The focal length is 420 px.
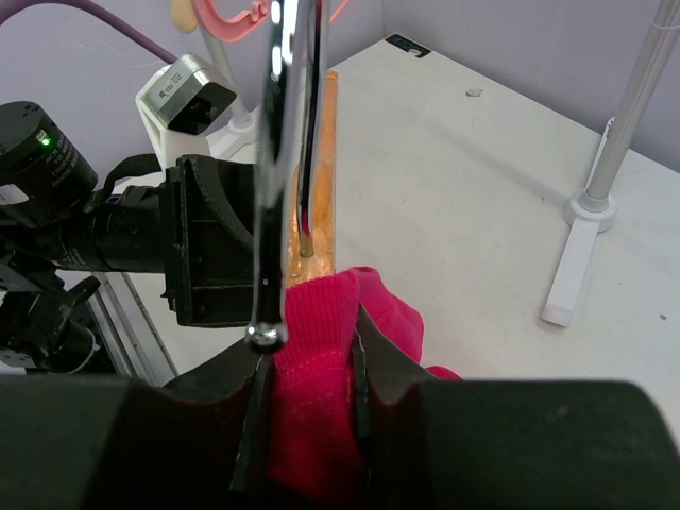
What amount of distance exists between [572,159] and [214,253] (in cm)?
58.3

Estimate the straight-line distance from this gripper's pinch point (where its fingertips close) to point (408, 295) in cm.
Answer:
39.1

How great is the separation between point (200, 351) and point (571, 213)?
0.511 m

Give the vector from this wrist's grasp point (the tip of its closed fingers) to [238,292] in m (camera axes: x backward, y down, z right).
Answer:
(-0.095, 0.002, -0.053)

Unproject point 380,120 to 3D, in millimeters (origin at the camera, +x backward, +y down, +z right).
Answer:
(-730, -247, 71)

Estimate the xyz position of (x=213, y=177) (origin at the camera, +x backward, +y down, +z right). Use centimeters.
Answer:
(-23.8, -4.8, -7.3)

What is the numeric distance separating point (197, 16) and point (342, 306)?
0.991 feet

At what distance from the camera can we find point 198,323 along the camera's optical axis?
9.52 inches

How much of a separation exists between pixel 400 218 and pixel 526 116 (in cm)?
29.8

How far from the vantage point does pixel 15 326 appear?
16.32 inches

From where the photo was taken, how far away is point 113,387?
36 mm

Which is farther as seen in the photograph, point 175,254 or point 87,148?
point 87,148

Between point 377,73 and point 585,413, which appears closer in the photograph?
point 585,413

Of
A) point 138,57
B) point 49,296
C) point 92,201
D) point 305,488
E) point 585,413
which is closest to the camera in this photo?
point 585,413

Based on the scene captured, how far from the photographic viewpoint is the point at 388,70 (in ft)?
2.673

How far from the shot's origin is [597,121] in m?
0.649

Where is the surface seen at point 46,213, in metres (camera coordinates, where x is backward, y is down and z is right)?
(-0.247, -0.029, -0.177)

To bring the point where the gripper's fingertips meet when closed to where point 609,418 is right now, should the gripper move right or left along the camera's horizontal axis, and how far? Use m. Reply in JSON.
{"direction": "right", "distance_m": 0.028}

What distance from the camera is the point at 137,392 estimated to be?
40mm

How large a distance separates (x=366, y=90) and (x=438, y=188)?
0.941ft

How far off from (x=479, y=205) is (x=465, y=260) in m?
0.099

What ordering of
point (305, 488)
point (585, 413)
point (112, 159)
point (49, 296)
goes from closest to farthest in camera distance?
1. point (585, 413)
2. point (305, 488)
3. point (49, 296)
4. point (112, 159)

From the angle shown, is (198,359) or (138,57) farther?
(138,57)

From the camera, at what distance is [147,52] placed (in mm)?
658

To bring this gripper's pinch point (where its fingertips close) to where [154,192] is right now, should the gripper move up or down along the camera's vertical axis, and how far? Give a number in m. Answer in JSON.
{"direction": "up", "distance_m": 0.062}

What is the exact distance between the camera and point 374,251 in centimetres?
57.5

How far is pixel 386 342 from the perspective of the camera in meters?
0.102
